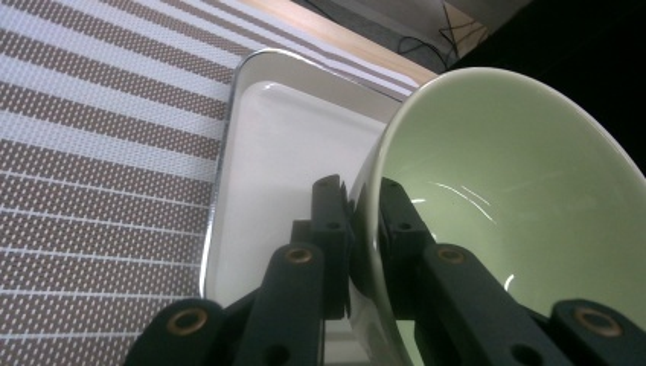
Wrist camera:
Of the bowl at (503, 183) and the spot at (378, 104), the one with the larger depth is the spot at (378, 104).
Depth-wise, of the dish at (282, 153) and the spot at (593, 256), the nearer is the spot at (593, 256).
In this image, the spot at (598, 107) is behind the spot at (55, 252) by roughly 1018 mm.
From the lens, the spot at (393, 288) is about 74 mm away.
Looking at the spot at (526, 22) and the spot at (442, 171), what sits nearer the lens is the spot at (442, 171).
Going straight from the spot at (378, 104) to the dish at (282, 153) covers 81 mm.
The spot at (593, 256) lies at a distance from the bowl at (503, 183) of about 41 mm.
